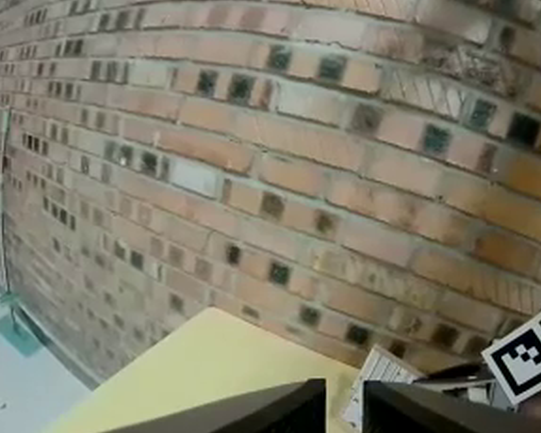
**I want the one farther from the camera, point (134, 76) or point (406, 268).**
Point (134, 76)

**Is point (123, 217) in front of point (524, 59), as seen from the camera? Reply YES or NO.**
NO

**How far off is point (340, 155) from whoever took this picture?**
Approximately 17.2 inches

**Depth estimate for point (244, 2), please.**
Approximately 18.2 inches

